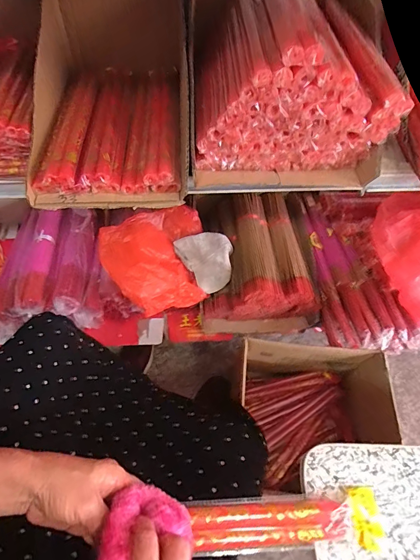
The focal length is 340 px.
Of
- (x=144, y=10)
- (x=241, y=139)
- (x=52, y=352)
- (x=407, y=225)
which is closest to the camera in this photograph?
(x=241, y=139)

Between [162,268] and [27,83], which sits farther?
[162,268]

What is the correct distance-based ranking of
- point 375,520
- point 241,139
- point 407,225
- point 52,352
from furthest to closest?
point 407,225 → point 52,352 → point 241,139 → point 375,520

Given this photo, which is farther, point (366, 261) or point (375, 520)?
point (366, 261)

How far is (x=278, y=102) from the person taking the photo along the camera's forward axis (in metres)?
0.475

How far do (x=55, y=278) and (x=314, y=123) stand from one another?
0.744m

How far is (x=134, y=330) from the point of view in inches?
39.62

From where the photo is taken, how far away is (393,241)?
881 millimetres

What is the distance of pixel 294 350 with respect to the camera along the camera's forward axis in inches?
35.33

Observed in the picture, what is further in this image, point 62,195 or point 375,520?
point 62,195

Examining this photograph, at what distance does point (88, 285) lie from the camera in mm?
929

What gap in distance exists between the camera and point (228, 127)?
1.672 ft

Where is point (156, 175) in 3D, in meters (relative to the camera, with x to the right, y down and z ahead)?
(-0.089, -0.175, 0.537)

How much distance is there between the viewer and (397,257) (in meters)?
0.872

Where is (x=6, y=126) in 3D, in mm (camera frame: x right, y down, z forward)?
(-367, -277, 552)

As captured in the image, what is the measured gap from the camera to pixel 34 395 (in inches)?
20.77

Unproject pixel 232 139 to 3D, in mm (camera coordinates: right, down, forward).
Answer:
(35, -229, 534)

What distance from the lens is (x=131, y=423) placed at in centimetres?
63.3

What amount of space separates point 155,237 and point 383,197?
65.7 cm

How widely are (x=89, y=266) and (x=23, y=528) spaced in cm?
67.7

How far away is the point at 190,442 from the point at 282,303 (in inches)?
18.55

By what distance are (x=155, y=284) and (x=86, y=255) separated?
271 mm

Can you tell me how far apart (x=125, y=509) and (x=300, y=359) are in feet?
2.171
